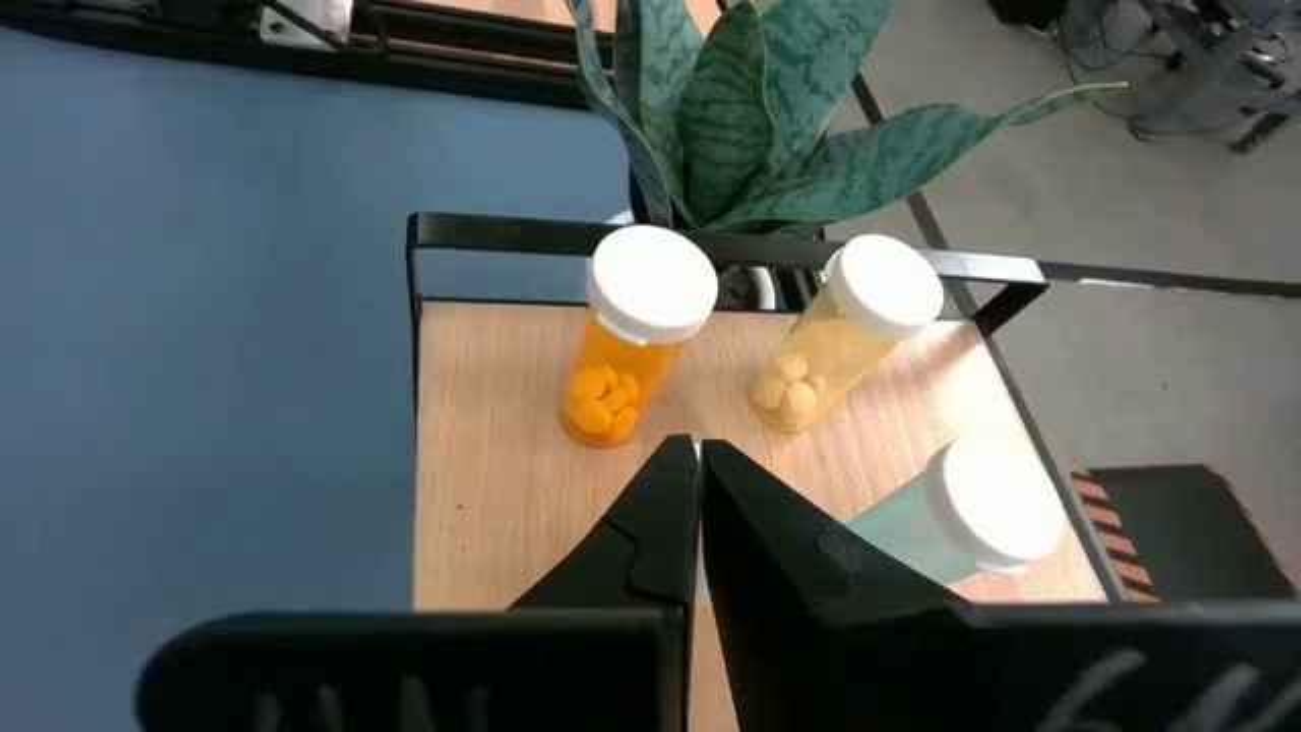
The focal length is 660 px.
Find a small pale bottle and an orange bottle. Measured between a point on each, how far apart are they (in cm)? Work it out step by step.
Small pale bottle: pixel (879, 301), depth ~ 14.9 cm
Orange bottle: pixel (653, 281), depth ~ 13.8 cm
Offset across the image ~ 5.1 cm
Depth offset = 14.9 - 13.8 = 1.1 cm
Distance = sqrt(offset across the image**2 + depth offset**2) = sqrt(5.1**2 + 1.1**2) = 5.2 cm
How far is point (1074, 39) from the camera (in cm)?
301.8
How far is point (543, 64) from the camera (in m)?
0.496
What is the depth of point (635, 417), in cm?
17.6
